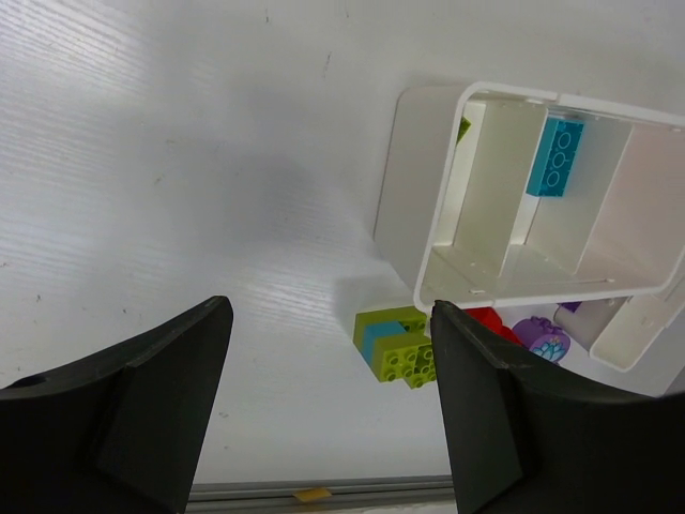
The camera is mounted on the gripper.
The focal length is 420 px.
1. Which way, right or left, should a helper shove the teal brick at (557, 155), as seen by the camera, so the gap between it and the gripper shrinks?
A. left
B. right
A
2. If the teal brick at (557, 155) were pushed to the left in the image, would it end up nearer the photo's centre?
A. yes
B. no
A
